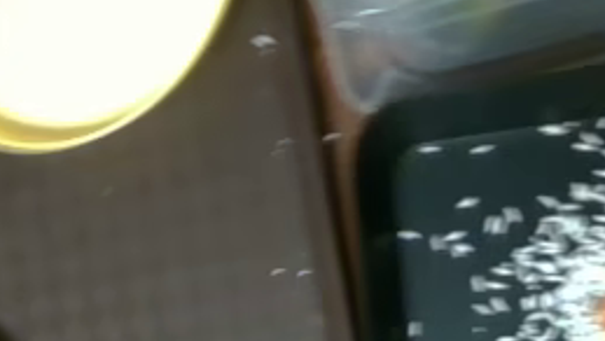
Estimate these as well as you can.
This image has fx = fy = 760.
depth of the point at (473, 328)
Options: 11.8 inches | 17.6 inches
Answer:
11.8 inches
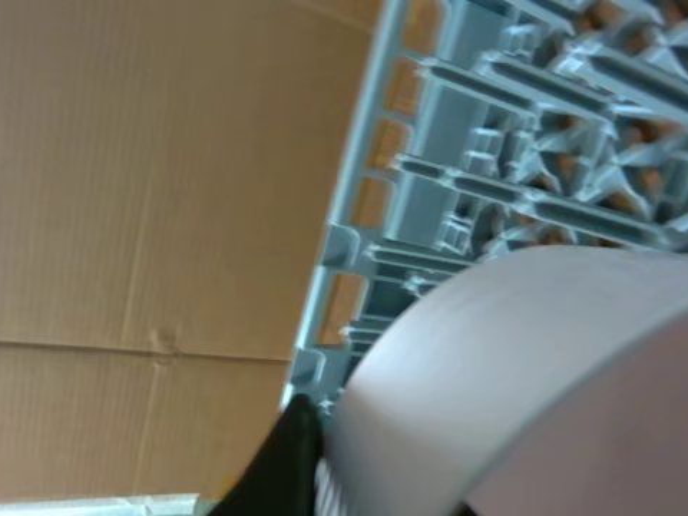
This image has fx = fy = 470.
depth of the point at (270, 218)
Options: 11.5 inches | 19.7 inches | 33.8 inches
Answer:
19.7 inches
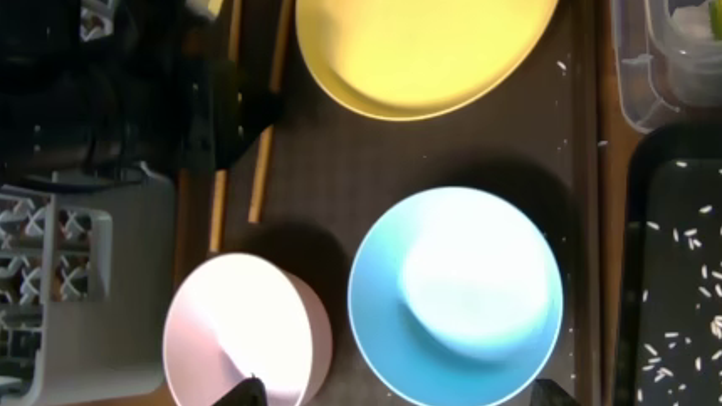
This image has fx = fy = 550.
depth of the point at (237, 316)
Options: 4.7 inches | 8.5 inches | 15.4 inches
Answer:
15.4 inches
